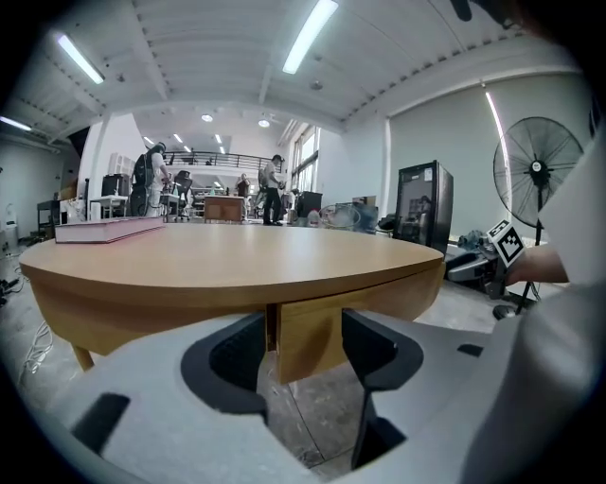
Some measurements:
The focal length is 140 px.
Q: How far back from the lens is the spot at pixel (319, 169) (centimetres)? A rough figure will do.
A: 401
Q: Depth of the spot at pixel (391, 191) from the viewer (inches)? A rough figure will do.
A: 84
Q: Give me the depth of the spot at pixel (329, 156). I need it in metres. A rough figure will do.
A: 3.53
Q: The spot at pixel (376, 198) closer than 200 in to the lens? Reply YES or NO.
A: YES
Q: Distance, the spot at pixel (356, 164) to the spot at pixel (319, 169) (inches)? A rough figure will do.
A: 63
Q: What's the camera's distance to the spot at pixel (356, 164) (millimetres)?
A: 2637
